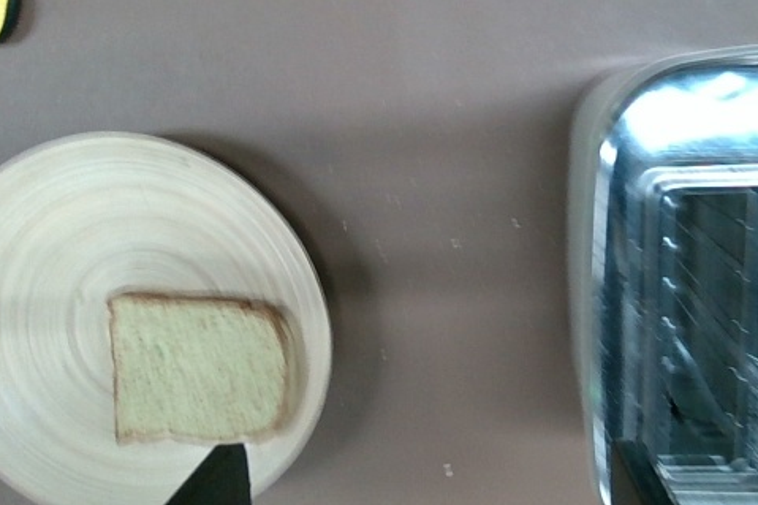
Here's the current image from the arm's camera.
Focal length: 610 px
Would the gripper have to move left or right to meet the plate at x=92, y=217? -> left
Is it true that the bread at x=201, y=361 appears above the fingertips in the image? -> yes
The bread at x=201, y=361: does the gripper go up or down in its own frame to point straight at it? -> down
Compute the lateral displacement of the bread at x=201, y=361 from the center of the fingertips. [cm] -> 20.1 left
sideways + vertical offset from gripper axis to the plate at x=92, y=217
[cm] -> 27.9 left, then 3.3 up
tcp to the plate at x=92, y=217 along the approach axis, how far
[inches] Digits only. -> 12.4
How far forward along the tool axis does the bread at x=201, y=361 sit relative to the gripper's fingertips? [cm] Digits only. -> 31.8
